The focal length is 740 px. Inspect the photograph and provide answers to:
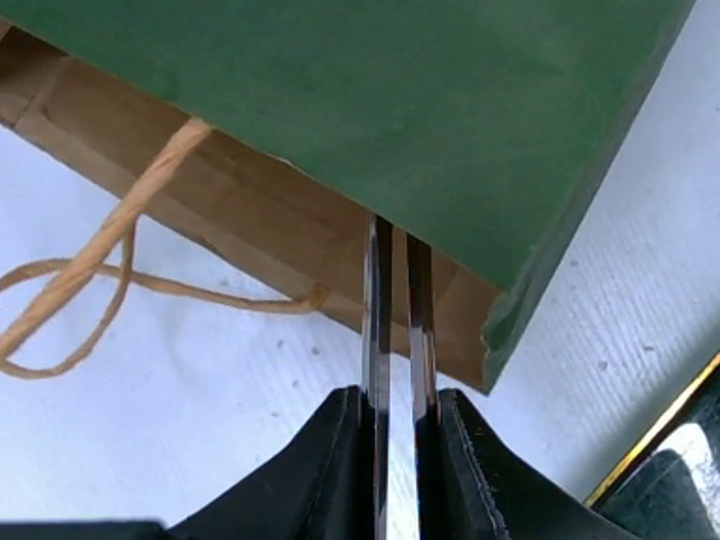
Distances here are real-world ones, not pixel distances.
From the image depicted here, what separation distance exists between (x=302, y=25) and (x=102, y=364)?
23.5 centimetres

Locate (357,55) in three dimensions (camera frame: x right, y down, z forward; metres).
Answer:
(0.000, -0.039, 0.135)

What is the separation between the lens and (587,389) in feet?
0.932

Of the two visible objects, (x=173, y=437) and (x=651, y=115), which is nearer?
(x=651, y=115)

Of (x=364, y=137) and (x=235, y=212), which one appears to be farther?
(x=235, y=212)

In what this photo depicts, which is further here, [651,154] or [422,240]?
[651,154]

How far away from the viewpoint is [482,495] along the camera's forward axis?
0.090 meters

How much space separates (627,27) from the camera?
136 mm

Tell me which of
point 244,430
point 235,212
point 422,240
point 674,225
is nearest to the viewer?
point 422,240

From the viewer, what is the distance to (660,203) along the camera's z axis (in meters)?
0.284

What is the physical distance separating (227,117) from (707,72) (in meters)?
0.226

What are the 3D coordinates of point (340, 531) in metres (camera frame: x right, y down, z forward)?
(-0.002, 0.031, 0.086)

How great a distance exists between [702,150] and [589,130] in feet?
0.585

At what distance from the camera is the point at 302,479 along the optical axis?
0.315 ft

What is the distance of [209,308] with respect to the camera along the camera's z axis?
1.055 feet

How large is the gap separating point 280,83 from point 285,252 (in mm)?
106

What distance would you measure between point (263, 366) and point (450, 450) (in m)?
0.212

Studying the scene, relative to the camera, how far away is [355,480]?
0.106 m

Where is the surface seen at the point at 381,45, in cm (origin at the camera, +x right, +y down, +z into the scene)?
(0.4, -4.1, 13.6)

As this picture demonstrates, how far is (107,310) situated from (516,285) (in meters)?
0.246

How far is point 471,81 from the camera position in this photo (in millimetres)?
133

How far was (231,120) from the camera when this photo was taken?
0.132m

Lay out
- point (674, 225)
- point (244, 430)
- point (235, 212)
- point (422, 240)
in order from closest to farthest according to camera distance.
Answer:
point (422, 240)
point (235, 212)
point (674, 225)
point (244, 430)
